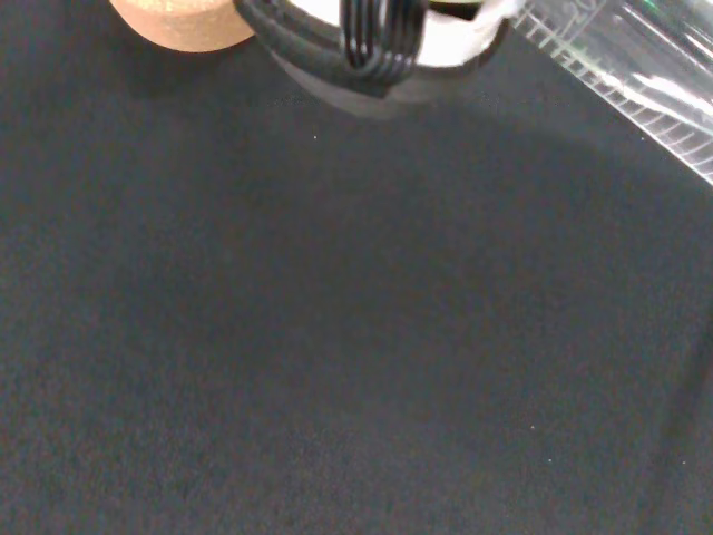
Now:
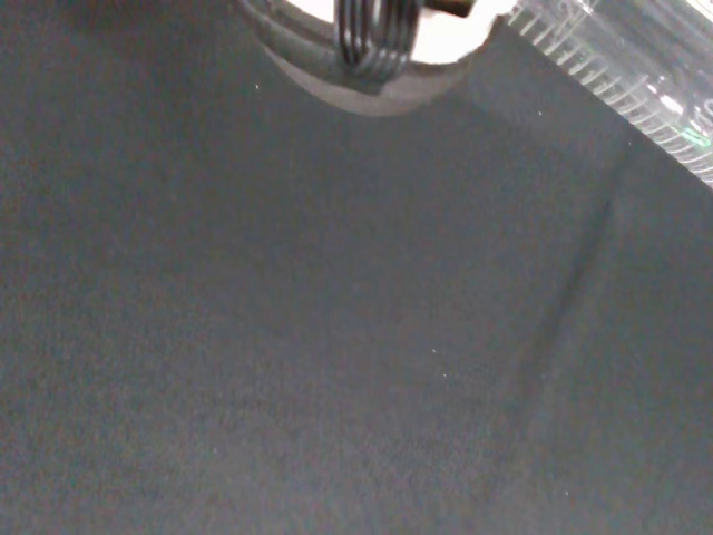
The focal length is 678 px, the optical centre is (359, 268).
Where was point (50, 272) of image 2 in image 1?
[106, 341]
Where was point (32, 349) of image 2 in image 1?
[85, 426]
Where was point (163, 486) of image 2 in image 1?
out of view
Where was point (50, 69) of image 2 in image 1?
[114, 138]
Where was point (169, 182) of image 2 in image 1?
[227, 241]
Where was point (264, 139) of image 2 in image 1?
[325, 190]
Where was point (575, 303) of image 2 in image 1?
out of view
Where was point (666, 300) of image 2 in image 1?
out of view
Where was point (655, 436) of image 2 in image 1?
out of view
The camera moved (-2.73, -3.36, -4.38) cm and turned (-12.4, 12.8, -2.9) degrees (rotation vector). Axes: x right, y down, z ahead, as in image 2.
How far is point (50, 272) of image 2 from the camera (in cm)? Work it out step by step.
Same point in image 1: (106, 341)
Lens distortion: small
With the camera's turn undone = (106, 341) rotated by (12.4, -12.8, 2.9) degrees = (-87, 174)
Parallax in x = -87 − 50 = -137 px
Pixels from centre = -87 − 359 = -446 px
Depth = (focal length × move right − pixels from centre × move ahead) / parallax = (678 × (-2.73) − (-446) × (-4.38)) / (-137) = (-1850.94 − 1953.48) / (-137) = -3804.42 / (-137) = 27.8 cm
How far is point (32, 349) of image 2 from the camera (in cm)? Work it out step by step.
Same point in image 1: (85, 426)
Lens distortion: small
With the camera's turn undone = (85, 426) rotated by (12.4, -12.8, 2.9) degrees = (-107, 267)
Parallax in x = -107 − 32 = -139 px
Pixels from centre = -107 − 359 = -466 px
Depth = (focal length × move right − pixels from centre × move ahead) / parallax = (678 × (-2.73) − (-466) × (-4.38)) / (-139) = (-1850.94 − 2041.08) / (-139) = -3892.02 / (-139) = 28.0 cm
